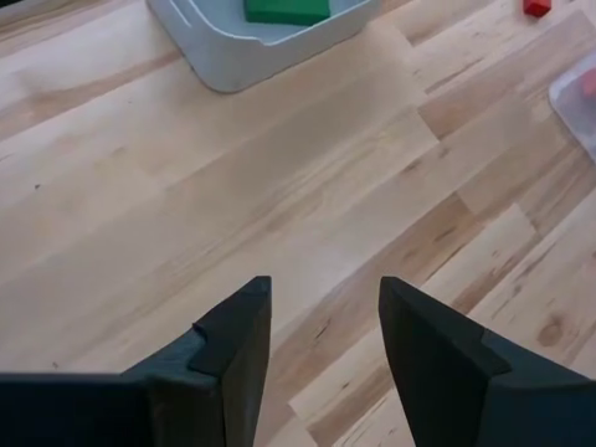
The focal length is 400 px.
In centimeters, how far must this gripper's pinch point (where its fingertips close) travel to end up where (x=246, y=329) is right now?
4.1

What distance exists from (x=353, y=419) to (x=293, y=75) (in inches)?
11.18

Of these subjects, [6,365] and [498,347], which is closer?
[498,347]

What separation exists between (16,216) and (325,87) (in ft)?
0.854

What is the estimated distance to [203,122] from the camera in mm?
320

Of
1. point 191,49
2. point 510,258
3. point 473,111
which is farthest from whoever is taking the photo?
point 473,111

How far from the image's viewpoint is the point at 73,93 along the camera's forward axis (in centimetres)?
29.9

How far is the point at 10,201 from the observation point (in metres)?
0.271

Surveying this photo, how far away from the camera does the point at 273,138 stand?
13.11 inches

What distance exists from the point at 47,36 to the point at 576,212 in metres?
0.496

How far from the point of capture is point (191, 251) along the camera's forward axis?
29.5cm

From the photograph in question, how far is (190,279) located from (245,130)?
0.417 feet

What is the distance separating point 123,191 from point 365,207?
0.190 metres

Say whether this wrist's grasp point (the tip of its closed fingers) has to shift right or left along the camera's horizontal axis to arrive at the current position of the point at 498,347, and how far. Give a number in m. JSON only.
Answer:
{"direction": "right", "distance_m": 0.025}

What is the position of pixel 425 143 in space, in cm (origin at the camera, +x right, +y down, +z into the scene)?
(11.7, -7.4, 37.1)

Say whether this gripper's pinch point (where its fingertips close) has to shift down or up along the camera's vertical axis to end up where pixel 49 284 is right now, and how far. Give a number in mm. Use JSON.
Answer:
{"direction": "down", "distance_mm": 21}

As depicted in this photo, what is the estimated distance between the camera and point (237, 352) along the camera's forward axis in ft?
0.212

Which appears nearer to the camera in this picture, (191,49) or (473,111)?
(191,49)

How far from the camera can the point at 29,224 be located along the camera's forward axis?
27.1 centimetres

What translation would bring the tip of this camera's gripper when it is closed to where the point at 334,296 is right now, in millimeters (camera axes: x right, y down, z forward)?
(19, 37, 205)

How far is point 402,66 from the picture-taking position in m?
0.386

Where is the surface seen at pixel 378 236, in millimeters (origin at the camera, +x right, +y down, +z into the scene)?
(67, 11, 336)

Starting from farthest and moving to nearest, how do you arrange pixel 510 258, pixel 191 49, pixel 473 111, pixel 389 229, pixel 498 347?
1. pixel 473 111
2. pixel 510 258
3. pixel 389 229
4. pixel 191 49
5. pixel 498 347

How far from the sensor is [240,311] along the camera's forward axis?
82mm

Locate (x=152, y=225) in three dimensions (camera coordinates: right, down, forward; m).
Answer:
(-0.106, 0.001, 0.292)

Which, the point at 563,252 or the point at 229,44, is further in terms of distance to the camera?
the point at 563,252

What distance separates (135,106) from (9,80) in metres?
0.088
